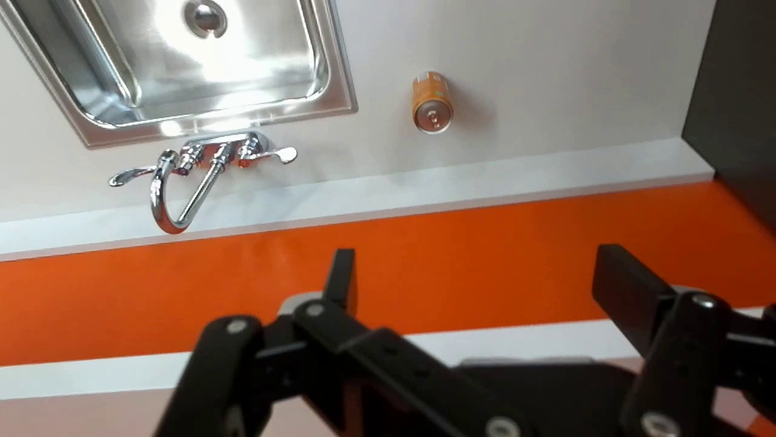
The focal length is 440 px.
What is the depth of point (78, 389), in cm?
29.5
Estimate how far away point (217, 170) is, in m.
0.721
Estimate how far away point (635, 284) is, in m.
0.135
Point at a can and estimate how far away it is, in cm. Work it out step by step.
Pixel: (432, 105)
Edge pixels: (412, 102), (451, 102)
Apparent span = 451 - 412 = 39 px
True span ≈ 5.6 cm
Distance from the camera = focal length × true span / apparent span = 440 × 5.6 / 39 = 63.2 cm
